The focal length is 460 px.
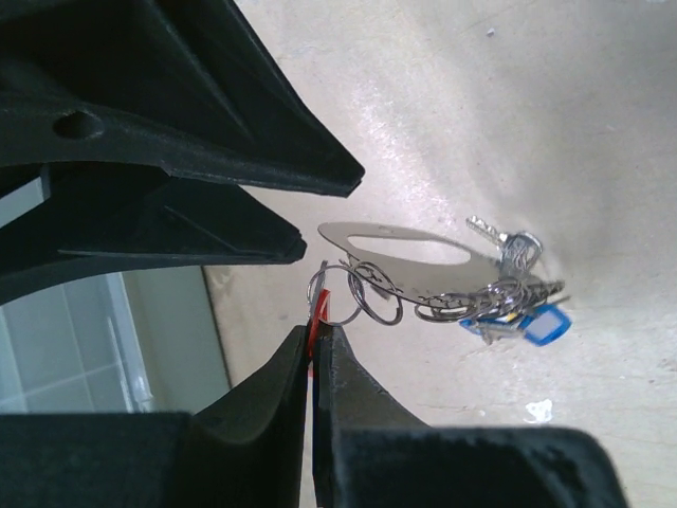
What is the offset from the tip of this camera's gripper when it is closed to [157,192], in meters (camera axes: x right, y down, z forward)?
(-0.060, -0.048, 0.018)

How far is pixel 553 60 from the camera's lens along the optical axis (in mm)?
275

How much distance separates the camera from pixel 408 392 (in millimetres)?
368

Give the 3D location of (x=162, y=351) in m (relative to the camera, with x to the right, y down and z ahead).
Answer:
(-0.164, 0.091, 0.422)

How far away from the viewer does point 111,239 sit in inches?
5.97

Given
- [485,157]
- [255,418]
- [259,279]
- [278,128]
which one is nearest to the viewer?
[255,418]

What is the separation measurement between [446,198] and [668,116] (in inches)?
5.35

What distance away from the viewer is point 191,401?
44.1cm

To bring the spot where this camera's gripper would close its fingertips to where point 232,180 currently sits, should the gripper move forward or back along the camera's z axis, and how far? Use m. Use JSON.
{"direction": "back", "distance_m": 0.020}

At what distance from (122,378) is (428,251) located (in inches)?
11.17

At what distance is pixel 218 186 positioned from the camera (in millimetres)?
178

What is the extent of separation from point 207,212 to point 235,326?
327 mm

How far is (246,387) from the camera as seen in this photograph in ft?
0.30

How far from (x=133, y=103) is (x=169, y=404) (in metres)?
0.36

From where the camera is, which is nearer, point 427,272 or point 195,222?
point 195,222

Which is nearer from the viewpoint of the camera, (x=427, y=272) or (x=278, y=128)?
(x=278, y=128)

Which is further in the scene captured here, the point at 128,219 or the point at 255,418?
the point at 128,219

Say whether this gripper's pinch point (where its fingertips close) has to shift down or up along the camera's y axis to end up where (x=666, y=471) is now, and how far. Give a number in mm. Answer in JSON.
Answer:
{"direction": "down", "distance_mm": 107}

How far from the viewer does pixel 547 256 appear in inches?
11.54

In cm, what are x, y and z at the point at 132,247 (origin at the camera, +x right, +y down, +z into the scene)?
(-6.9, -0.2, 15.3)

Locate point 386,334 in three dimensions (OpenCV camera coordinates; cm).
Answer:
(4.0, 6.6, 37.2)

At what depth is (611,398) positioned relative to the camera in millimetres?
283

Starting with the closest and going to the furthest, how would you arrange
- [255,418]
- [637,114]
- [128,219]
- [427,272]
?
[255,418], [128,219], [637,114], [427,272]

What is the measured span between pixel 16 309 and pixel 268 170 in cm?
32.1

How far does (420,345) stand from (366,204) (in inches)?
4.70

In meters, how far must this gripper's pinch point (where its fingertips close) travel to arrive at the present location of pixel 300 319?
0.28

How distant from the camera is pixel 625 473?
0.930 ft
